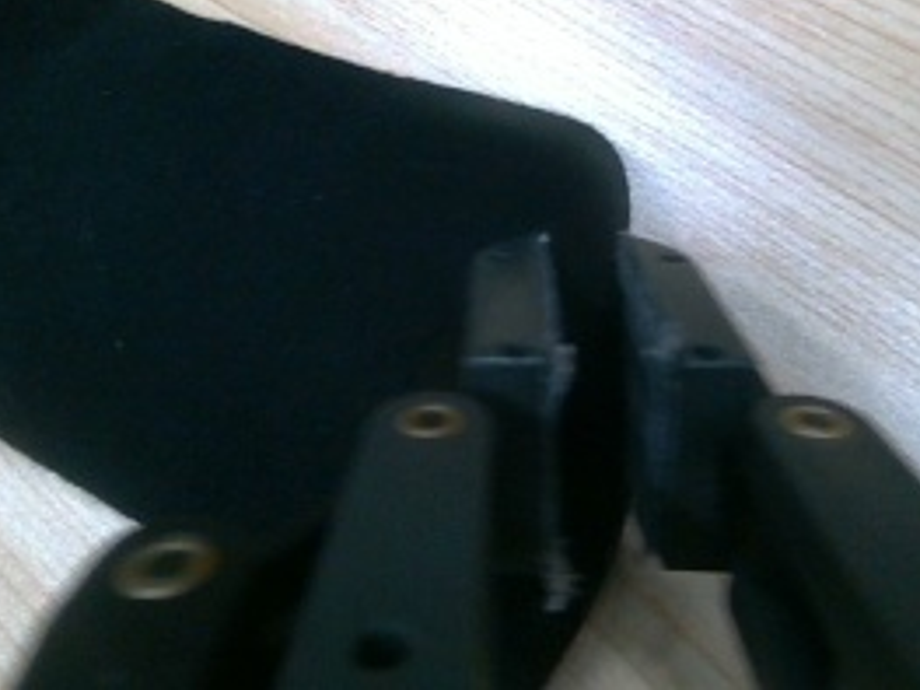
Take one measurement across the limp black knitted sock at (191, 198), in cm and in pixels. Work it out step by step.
Physical size ≈ 7.4 cm
Opposite edges: (67, 475), (263, 40)
Size in pixels = √((263 - 67)² + (475 - 40)²) = 477 px
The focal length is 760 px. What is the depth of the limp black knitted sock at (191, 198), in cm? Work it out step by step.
Depth = focal length · physical size / size in pixels = 760 · 7.4 / 477 = 11.8 cm
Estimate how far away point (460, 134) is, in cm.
11.2
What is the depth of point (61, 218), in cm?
11.9
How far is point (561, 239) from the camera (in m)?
0.101
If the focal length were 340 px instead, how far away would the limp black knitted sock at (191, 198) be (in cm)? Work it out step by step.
Depth = focal length · physical size / size in pixels = 340 · 7.4 / 477 = 5.3 cm
